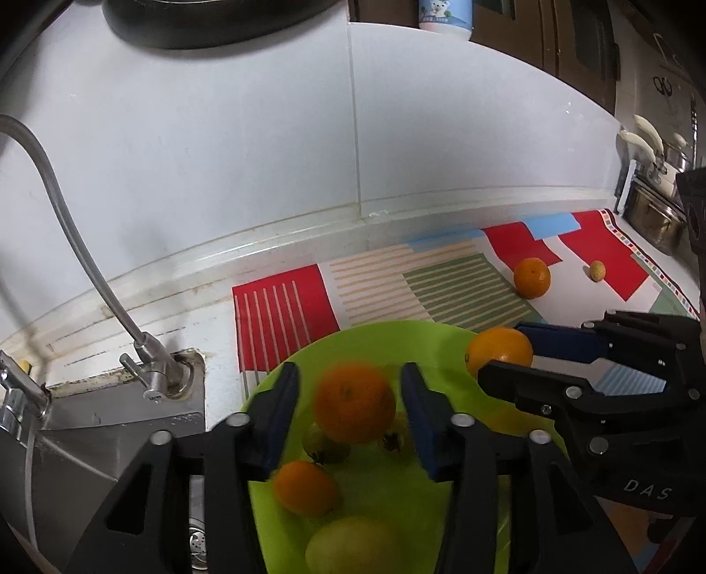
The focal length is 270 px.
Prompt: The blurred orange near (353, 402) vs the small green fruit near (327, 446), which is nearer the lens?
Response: blurred orange

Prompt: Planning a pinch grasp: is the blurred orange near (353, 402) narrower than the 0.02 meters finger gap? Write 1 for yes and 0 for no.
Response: 0

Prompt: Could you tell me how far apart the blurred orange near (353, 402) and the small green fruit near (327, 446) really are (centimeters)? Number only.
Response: 5.5

